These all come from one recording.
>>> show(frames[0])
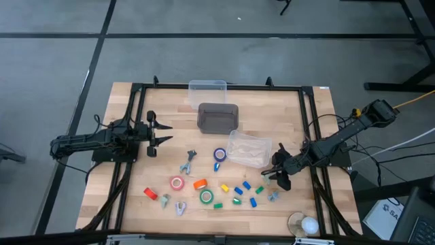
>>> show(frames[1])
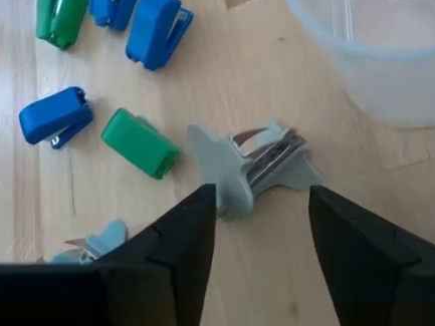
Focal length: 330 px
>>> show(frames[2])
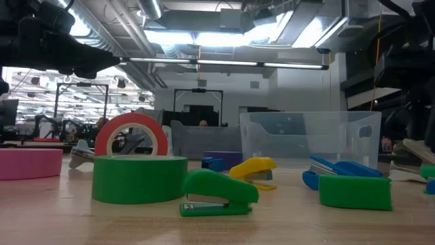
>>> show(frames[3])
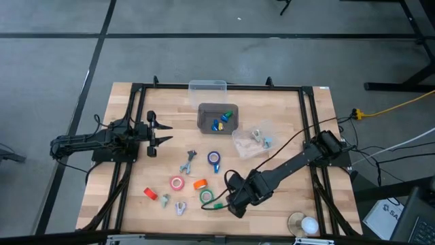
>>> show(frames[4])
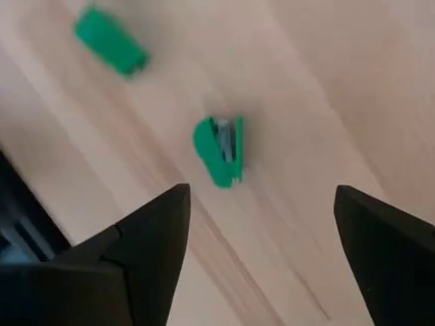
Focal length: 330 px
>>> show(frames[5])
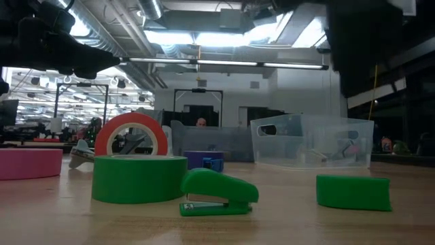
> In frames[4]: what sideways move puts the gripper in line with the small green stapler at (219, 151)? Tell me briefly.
2.0 centimeters to the left, approximately.
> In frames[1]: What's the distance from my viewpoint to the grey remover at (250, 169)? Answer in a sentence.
I'd say 13.7 centimeters.
